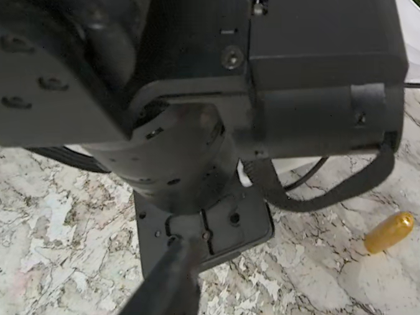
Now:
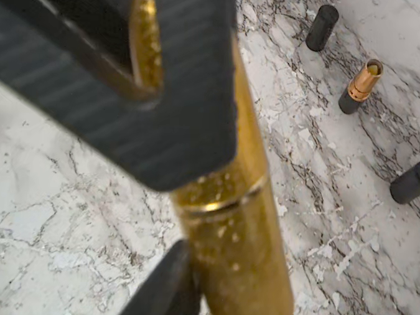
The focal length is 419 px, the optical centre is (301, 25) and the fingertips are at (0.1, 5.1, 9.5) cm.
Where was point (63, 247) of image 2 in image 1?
out of view
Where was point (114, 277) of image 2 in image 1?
[13, 219]
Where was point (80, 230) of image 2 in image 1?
out of view
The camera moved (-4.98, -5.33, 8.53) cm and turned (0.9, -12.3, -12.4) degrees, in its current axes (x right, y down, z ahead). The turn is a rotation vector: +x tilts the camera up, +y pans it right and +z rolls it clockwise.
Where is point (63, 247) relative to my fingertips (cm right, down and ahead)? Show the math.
Match in image 1: out of view, so can't triangulate
Depth by eye ≈ 27.3 cm
Right of the camera ≈ -15.6 cm
Down from the camera ≈ 13.5 cm
Offset = (right, down, depth) - fingertips = (-15.6, 13.5, 27.3) - (0.1, 5.1, 9.5) = (-15.7, 8.4, 17.8) cm
Between the fingers? no
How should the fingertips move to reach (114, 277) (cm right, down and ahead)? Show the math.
Match in image 1: (13, 219)
Lens distortion: small
Without the rotation = (13, 219) rotated by (-0.9, 12.3, 12.4) degrees = (98, 153)
Disparity in y = 153 - 277 = -124 px
Pixels from centre = 153 - 25 = 128 px
Depth = (focal length * move down - pixels from centre * move ahead) / disparity = (419 * (-5.33) - 128 * 8.53) / (-124) = (-2233.27 - 1091.84) / (-124) = -3325.11 / (-124) = 26.8 cm
Right of the camera ≈ -12.0 cm
Down from the camera ≈ 15.1 cm
Offset = (right, down, depth) - fingertips = (-12.0, 15.1, 26.8) - (0.1, 5.1, 9.5) = (-12.1, 10.0, 17.3) cm
Between the fingers? no
